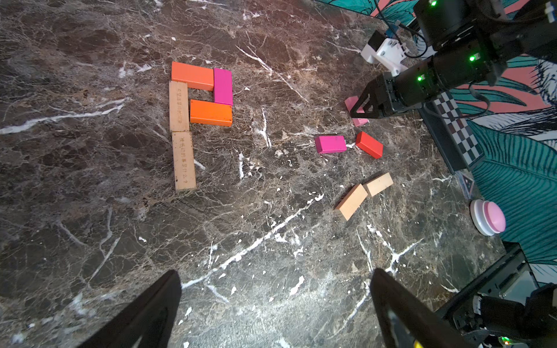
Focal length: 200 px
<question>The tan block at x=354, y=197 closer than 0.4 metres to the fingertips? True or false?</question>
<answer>true</answer>
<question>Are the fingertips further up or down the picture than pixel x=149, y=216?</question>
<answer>down</answer>
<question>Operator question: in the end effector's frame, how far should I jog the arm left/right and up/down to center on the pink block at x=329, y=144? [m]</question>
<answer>right by 0.106 metres; down by 0.040 metres</answer>
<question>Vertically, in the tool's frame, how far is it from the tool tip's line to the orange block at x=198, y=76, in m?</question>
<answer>up by 0.071 metres</answer>
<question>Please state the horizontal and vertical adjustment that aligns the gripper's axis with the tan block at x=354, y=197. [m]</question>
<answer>right by 0.149 metres; down by 0.117 metres</answer>
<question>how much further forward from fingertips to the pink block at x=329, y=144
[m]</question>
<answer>approx. 0.286 metres</answer>
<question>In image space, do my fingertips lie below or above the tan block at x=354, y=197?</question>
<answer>below</answer>
